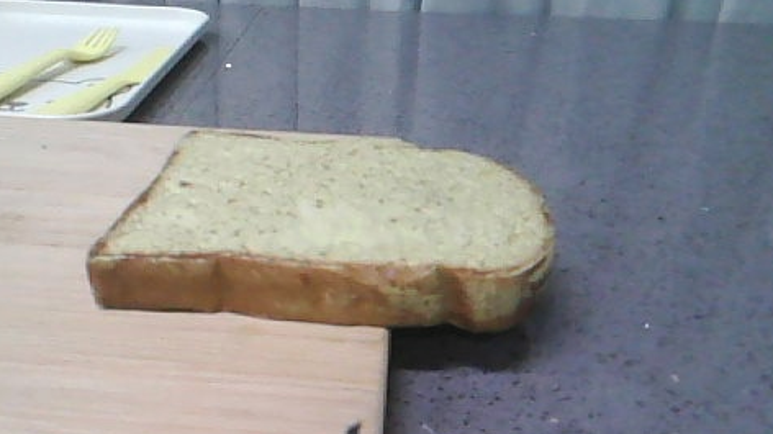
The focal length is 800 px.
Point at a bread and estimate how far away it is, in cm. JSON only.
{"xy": [349, 230], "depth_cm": 26.4}
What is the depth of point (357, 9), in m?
0.721
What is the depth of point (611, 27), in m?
0.679
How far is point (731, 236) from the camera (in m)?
0.341
